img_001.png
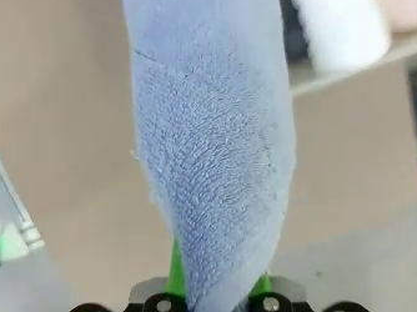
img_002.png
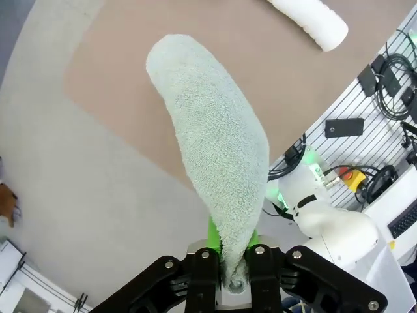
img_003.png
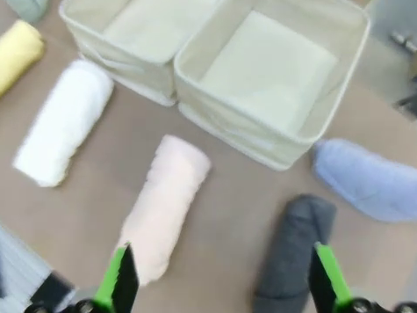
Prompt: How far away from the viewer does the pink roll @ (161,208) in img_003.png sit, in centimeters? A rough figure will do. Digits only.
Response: 43

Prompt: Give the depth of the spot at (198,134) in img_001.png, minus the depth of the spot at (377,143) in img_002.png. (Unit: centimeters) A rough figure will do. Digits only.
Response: -60

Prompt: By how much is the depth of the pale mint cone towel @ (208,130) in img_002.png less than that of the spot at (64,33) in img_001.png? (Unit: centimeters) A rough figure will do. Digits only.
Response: 41

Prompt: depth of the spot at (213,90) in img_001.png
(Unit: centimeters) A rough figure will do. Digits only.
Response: 13

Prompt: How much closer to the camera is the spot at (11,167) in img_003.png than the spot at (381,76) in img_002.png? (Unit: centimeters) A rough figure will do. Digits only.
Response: 8

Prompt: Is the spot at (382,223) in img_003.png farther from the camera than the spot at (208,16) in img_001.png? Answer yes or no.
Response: yes

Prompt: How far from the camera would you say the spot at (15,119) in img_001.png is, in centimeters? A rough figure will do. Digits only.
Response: 60

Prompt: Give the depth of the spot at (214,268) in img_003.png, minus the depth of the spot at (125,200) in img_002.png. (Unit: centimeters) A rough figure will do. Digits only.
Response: -129

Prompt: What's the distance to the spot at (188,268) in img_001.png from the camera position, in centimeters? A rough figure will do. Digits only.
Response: 12

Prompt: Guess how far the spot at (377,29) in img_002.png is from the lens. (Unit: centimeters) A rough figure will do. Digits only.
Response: 43

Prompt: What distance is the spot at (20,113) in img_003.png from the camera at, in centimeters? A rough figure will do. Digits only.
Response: 54

